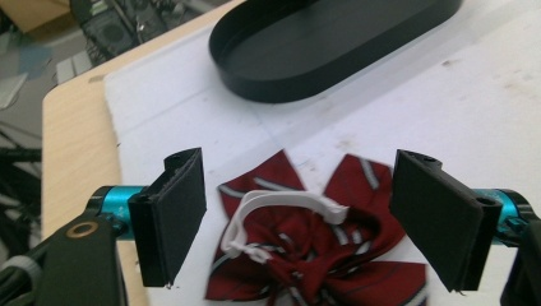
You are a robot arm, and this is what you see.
camera depth of the spot at pixel 93,138 ... 0.316 m
the tray at pixel 332,47 vs the spot at pixel 385,188 depth delta ... 0.104 m
bow (x, y) ... 306,249
the spot at pixel 493,120 z distance from camera ... 0.211 m
